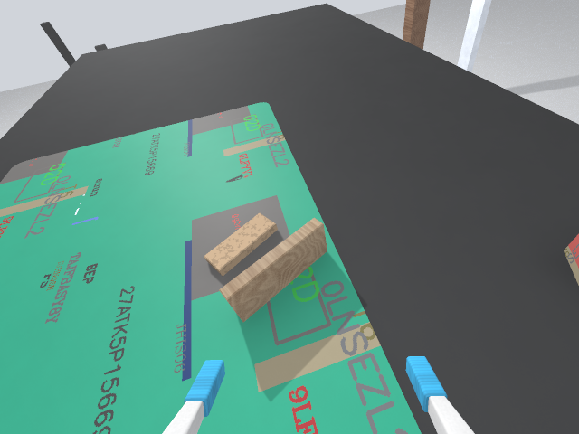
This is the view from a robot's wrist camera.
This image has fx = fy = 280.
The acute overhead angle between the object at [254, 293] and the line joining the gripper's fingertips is 42 degrees.
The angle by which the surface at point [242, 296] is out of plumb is 0 degrees.
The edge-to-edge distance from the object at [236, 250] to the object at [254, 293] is 36 mm.
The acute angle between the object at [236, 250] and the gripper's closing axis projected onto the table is 47 degrees.
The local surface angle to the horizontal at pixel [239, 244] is 0 degrees.
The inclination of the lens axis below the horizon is 45 degrees.
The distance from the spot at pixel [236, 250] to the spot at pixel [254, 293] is 55 mm.
